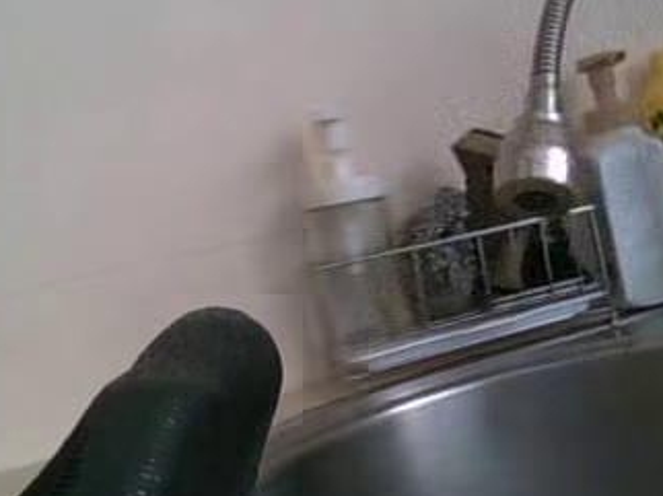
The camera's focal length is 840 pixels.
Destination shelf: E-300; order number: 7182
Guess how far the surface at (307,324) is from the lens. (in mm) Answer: 598 millimetres
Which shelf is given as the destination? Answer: The destination shelf is E-300.
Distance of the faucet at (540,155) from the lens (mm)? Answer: 376 millimetres
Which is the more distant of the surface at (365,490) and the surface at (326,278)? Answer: the surface at (326,278)
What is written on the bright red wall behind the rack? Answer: The wall is pale, not red.
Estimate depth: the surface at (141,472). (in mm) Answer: 66 millimetres
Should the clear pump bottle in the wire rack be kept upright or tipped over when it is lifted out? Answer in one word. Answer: Upright
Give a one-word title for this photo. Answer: Sinkside
